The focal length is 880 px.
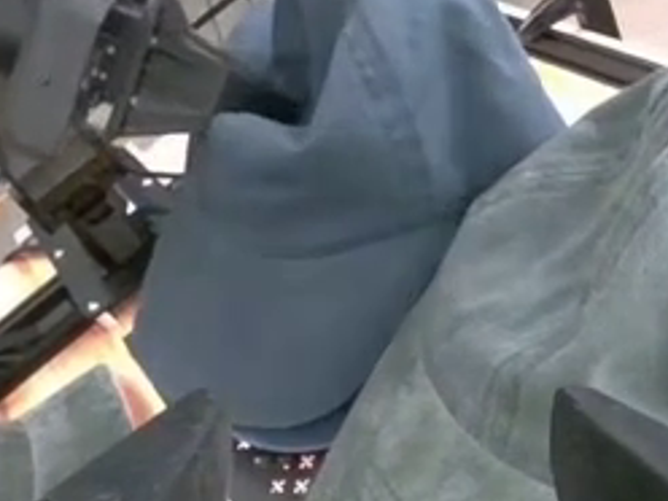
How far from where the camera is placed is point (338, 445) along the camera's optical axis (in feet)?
1.011

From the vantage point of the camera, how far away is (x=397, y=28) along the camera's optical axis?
12.73 inches

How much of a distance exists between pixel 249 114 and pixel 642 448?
0.969 ft

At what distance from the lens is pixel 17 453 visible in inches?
24.46

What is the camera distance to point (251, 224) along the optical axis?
1.190 feet

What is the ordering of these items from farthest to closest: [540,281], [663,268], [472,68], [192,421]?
[472,68] > [540,281] > [663,268] > [192,421]

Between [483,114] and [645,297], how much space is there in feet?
0.418

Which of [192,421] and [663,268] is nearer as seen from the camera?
[192,421]

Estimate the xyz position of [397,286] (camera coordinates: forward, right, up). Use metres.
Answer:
(0.358, 0.026, -0.015)

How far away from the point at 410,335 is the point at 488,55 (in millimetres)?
115

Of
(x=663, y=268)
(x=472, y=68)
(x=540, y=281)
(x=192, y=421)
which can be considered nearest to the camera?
(x=192, y=421)

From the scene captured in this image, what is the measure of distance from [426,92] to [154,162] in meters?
0.585

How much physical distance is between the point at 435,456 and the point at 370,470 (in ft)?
0.086

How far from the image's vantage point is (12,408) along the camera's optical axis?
735mm

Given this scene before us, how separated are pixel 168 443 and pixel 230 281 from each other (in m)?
0.291

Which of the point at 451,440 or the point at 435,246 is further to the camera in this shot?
the point at 435,246

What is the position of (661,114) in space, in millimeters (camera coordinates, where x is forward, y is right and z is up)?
(243, 90, 37)

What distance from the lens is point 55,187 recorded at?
69.6 cm

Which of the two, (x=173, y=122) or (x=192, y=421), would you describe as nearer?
(x=192, y=421)

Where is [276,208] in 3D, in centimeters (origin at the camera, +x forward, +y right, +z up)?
(35.4, -2.3, 1.7)

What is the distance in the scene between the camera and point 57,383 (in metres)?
0.731

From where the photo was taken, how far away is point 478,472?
25.6 centimetres

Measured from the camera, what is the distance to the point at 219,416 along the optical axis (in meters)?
0.097
